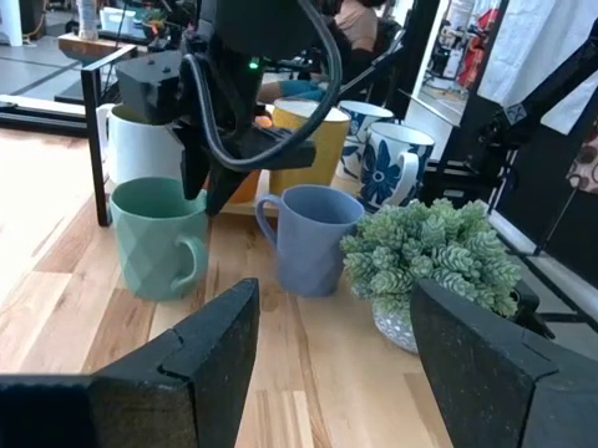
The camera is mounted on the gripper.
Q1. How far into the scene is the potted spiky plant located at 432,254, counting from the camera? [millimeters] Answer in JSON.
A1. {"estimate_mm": 334}

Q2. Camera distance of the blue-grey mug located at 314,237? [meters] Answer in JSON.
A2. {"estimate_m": 0.396}

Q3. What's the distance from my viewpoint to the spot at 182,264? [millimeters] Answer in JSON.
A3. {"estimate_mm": 376}

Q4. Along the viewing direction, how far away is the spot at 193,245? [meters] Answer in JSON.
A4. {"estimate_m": 0.350}

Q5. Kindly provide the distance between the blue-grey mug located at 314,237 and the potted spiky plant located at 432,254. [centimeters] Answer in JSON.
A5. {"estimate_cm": 11.5}

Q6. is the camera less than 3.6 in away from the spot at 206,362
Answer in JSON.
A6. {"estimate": true}

